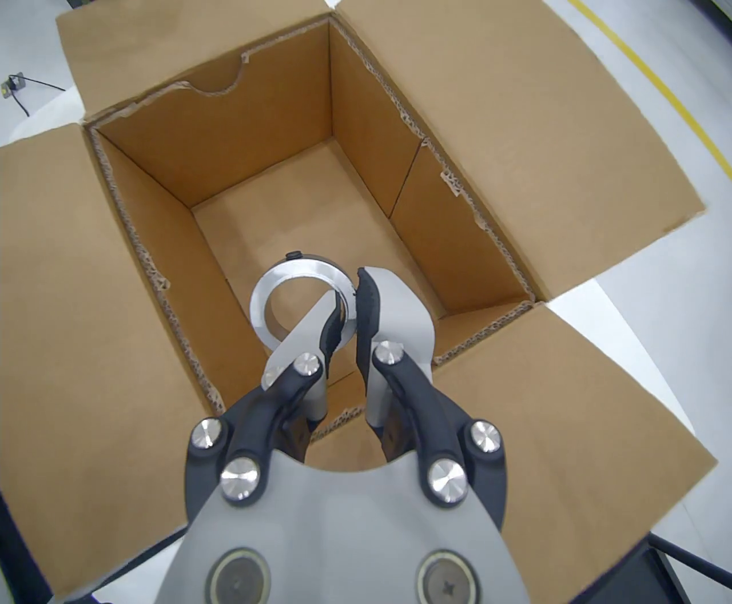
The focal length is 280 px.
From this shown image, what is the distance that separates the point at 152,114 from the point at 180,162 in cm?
6.4

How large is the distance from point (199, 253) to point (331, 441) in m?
0.248

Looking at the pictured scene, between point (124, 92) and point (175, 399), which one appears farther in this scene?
point (124, 92)

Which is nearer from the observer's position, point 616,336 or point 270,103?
point 270,103

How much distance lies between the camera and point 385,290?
0.108 m

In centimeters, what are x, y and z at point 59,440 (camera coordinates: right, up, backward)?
(-16.9, -8.4, -14.4)

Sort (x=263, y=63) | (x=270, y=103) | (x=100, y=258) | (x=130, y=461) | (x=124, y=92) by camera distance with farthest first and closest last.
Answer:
(x=270, y=103), (x=263, y=63), (x=124, y=92), (x=100, y=258), (x=130, y=461)

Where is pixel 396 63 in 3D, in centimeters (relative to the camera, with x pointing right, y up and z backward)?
(3.5, 18.4, -20.4)

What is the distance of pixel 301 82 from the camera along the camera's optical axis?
0.875 ft

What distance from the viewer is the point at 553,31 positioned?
16.8cm

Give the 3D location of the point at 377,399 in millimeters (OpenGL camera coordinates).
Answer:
(8, -34, -88)

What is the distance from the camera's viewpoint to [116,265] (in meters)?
0.178

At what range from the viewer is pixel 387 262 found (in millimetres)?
346

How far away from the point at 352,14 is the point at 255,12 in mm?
83

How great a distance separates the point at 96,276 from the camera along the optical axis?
0.567 ft

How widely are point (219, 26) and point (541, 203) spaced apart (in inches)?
11.59

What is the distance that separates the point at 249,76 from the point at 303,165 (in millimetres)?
130

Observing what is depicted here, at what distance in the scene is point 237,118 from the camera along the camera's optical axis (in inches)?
10.56

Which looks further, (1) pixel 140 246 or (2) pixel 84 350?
(1) pixel 140 246

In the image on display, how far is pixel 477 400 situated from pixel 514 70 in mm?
230

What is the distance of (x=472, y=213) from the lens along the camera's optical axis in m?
0.198

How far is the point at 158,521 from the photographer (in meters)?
0.147

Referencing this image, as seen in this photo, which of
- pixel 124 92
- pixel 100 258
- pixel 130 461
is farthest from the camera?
pixel 124 92
